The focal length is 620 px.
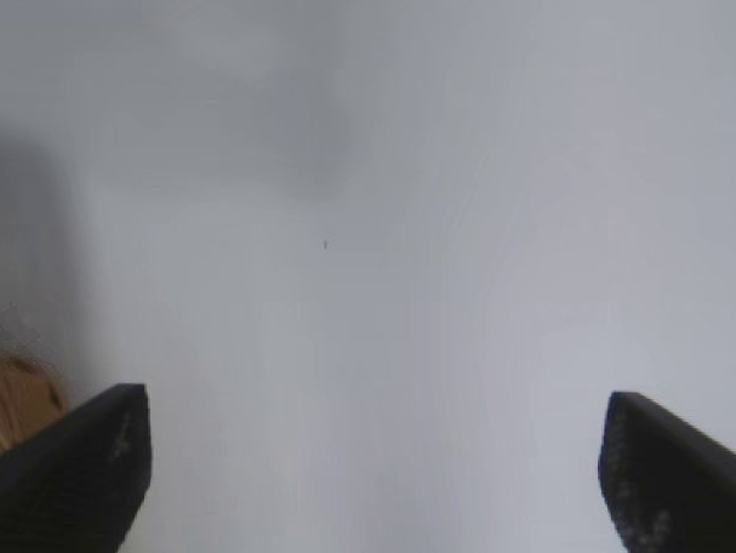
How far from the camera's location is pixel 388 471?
0.32 meters

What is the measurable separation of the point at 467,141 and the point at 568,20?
7.3 centimetres

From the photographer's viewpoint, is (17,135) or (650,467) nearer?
(650,467)

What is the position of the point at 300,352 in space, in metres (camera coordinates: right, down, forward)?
(-0.035, 0.039, 0.318)

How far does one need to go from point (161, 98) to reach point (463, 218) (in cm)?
16.4

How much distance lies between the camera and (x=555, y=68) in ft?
0.97

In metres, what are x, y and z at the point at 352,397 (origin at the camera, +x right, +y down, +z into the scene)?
(-0.008, 0.062, 0.319)

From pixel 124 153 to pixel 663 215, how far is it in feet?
0.89

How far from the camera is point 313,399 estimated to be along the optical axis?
321 millimetres

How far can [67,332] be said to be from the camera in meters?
0.33

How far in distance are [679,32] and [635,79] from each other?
30 mm

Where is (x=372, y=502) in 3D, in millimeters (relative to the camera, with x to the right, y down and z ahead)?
(3, 118, 325)

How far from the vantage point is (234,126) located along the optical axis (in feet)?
1.02

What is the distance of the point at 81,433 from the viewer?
0.10 meters

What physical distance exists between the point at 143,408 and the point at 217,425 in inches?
8.57

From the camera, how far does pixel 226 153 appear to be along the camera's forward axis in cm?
31.4

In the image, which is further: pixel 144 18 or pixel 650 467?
pixel 144 18

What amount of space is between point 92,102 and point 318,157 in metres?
0.12

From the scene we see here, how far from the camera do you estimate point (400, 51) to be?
0.987 ft

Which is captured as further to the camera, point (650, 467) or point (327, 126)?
point (327, 126)

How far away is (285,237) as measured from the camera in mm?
314
